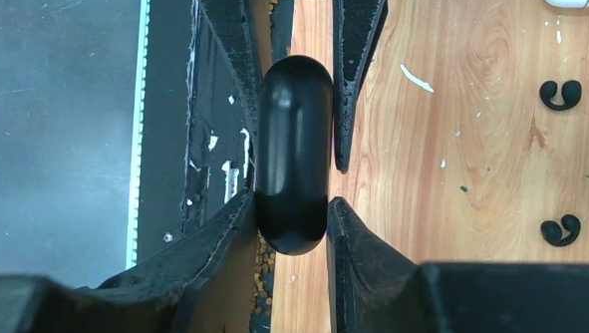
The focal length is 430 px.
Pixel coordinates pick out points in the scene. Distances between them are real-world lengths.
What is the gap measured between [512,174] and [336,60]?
9.35 inches

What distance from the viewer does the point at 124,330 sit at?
49 mm

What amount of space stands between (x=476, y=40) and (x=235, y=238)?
0.964 ft

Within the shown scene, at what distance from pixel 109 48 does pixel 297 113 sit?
0.378m

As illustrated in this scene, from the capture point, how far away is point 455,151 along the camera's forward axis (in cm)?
33.4

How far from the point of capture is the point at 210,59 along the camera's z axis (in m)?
0.402

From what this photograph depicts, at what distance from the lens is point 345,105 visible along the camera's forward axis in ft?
0.491

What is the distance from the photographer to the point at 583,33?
299mm

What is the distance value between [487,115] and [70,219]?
1.407ft

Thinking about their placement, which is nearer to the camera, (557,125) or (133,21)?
(557,125)

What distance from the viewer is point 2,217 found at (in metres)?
0.505

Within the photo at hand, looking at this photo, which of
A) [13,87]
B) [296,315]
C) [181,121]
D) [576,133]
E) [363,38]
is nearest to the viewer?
[363,38]

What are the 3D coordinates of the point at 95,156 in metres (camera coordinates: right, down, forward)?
(-0.208, -0.011, 0.454)

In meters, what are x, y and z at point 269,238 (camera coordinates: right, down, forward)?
(-0.008, 0.023, 0.138)

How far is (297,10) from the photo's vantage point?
37.2 cm

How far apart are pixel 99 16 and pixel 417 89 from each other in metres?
0.331

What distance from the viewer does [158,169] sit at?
1.401 ft

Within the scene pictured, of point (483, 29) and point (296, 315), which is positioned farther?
point (296, 315)

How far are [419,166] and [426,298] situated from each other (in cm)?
32.4

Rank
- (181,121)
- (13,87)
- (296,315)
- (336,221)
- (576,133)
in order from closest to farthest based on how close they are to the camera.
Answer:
(336,221) → (576,133) → (296,315) → (181,121) → (13,87)

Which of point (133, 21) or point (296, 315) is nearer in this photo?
point (296, 315)

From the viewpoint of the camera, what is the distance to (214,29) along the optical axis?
0.452 feet

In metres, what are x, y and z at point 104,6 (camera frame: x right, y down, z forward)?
(-0.196, -0.165, 0.439)
